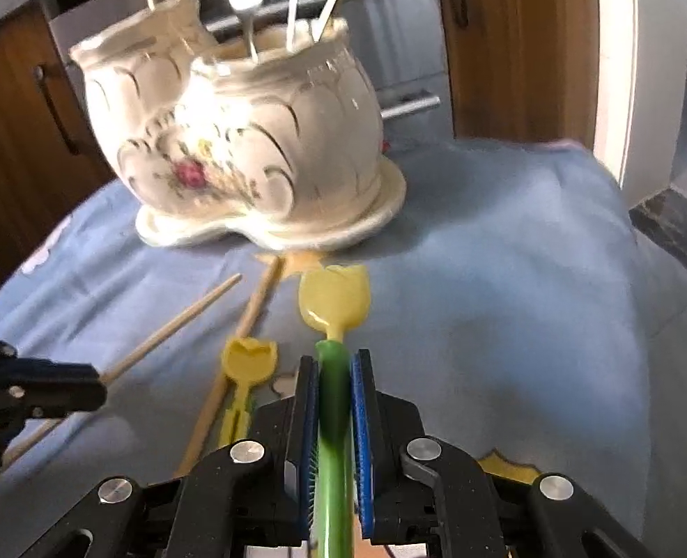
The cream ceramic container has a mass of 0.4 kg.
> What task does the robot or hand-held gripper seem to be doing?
It seems to be picking up utensils from the table, probably to put them in the ceramic holder.
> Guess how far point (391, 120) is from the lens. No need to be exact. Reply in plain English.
It's about 69 cm away.
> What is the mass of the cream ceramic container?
The cream ceramic container has a mass of 0.4 kg.
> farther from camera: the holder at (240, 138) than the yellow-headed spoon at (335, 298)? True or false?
True.
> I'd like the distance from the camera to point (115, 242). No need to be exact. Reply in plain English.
It's roughly 29 cm from the lens.
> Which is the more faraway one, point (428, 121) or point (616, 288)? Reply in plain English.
Point (428, 121) is farther.
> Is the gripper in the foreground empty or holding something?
It is holding a utensil with a green handle.
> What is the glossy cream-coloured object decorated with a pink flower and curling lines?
It is a ceramic utensil holder.
